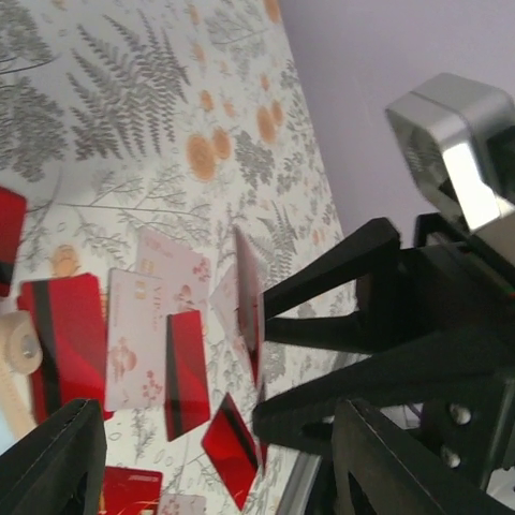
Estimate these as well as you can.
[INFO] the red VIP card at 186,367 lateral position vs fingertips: left by 2.4 centimeters
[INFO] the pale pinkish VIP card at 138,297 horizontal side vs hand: left
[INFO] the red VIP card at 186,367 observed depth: 34.3 centimeters
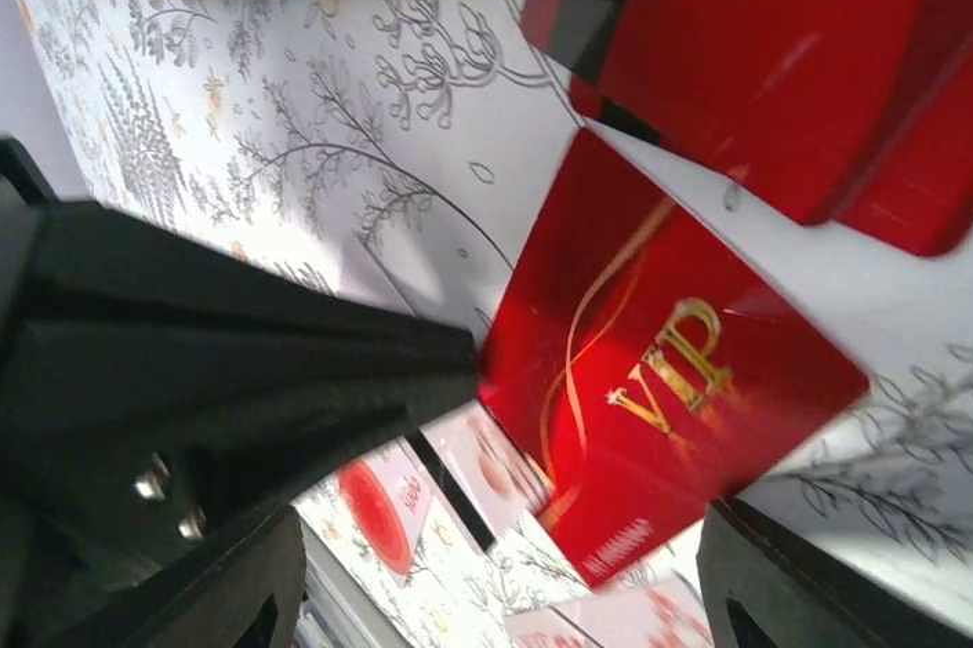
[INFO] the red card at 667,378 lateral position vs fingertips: right by 2.5 centimeters
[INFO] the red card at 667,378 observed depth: 9.4 centimeters
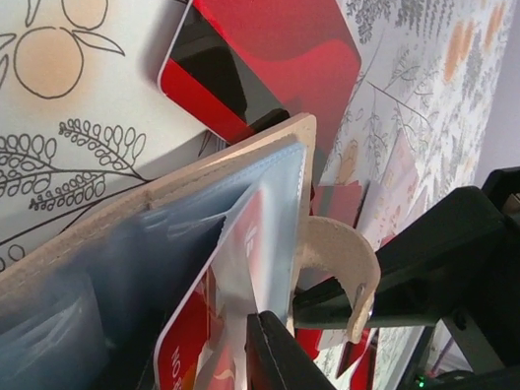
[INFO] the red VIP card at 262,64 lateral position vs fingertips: right by 1.2 centimeters
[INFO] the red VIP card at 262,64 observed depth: 10.3 centimeters
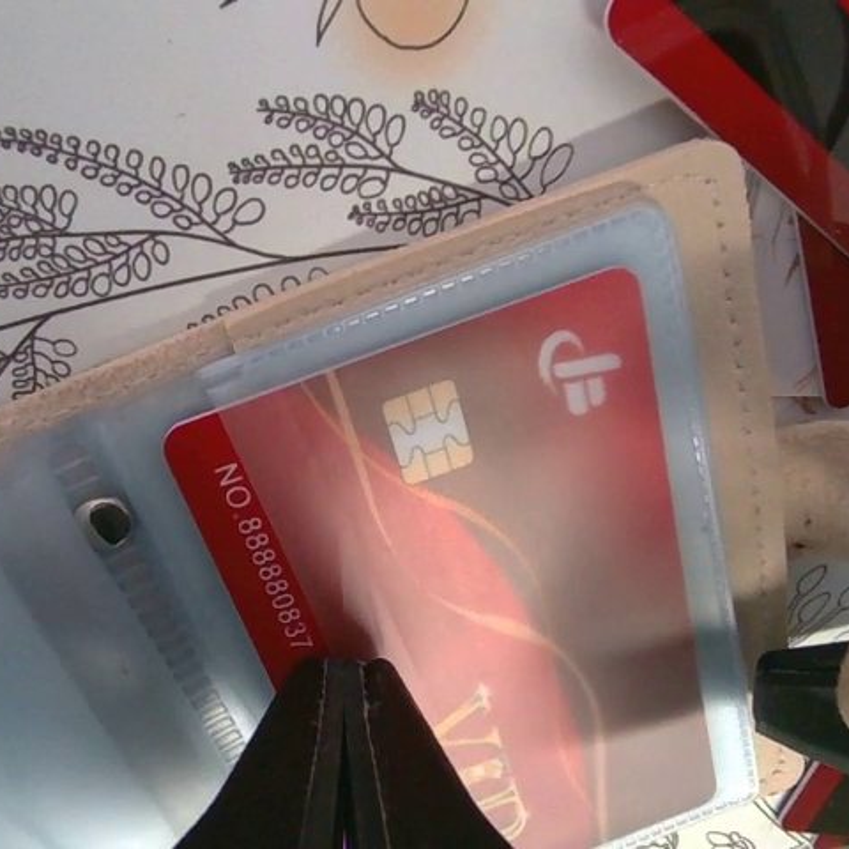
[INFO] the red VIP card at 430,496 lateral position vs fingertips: right by 0.9 centimeters
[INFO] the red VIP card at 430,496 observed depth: 8.7 centimeters
